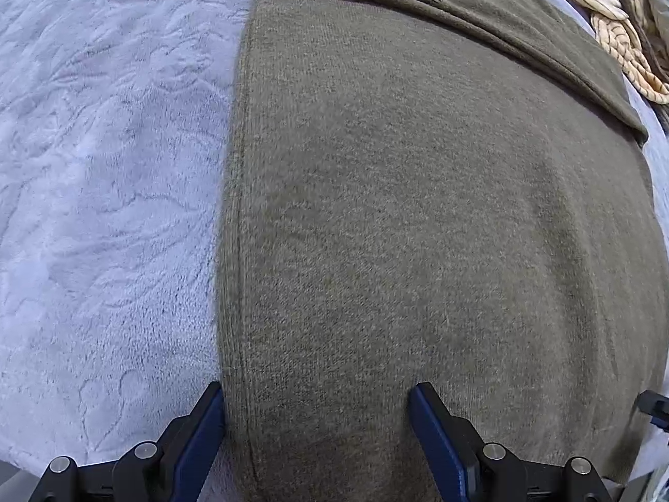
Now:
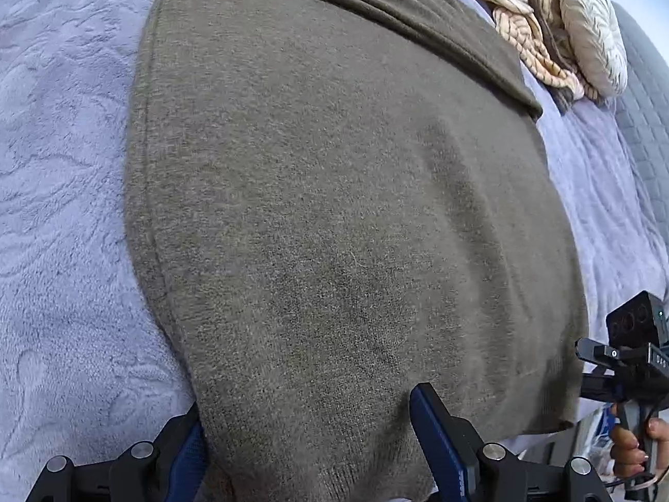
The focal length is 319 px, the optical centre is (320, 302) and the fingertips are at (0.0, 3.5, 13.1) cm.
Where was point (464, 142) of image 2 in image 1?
[571, 181]
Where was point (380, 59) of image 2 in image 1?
[484, 86]
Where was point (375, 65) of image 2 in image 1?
[480, 94]
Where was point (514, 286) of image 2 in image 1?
[606, 342]
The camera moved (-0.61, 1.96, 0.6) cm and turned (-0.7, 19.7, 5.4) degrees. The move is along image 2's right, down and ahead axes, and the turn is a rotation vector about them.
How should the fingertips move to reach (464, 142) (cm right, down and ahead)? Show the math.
In image 1: (571, 181)
Lens distortion: too large to triangulate
Depth by eye ≈ 18.6 cm
Right of the camera ≈ 10.1 cm
Down from the camera ≈ -11.2 cm
Offset = (right, down, depth) − fingertips = (10.1, -11.2, 18.6) − (0.0, 3.5, 13.1) = (10.1, -14.7, 5.5) cm
Would the fingertips close on that exact spot? no
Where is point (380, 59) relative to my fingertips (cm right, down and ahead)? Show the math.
In image 1: (484, 86)
Lens distortion: too large to triangulate
Depth by eye ≈ 16.4 cm
Right of the camera ≈ 4.0 cm
Down from the camera ≈ -16.2 cm
Offset = (right, down, depth) − fingertips = (4.0, -16.2, 16.4) − (0.0, 3.5, 13.1) = (4.0, -19.7, 3.3) cm
Would the fingertips close on that exact spot? no
